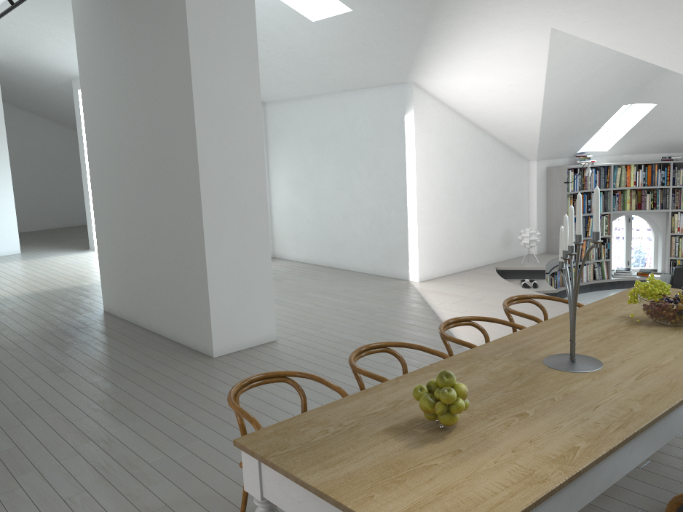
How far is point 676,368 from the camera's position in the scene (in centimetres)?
294

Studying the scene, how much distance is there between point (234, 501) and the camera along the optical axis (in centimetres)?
350

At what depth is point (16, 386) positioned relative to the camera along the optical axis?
5.40 metres

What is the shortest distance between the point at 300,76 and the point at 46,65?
583cm

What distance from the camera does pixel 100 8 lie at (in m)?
6.69

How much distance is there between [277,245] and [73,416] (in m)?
6.52

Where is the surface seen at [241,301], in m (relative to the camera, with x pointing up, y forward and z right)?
(-0.42, 6.05, -0.94)

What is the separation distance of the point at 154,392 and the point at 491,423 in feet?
11.1

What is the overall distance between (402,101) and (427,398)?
654cm

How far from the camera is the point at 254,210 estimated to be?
604cm

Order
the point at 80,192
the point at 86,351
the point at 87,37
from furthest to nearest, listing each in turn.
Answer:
the point at 80,192
the point at 87,37
the point at 86,351

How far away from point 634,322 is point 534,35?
3656mm

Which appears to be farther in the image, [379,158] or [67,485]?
[379,158]

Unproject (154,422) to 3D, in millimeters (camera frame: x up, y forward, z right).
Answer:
(-1172, 4564, -1325)

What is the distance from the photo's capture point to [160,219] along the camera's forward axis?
634cm

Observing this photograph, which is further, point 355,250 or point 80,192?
point 80,192

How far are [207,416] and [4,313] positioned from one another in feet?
15.4

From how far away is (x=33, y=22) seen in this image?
9716mm

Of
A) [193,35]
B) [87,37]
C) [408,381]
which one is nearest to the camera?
[408,381]

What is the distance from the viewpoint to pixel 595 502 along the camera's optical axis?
3.35 m

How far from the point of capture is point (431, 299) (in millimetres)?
7686

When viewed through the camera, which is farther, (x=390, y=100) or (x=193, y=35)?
(x=390, y=100)

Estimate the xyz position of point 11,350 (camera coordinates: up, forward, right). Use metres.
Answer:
(-0.94, 6.41, -3.29)
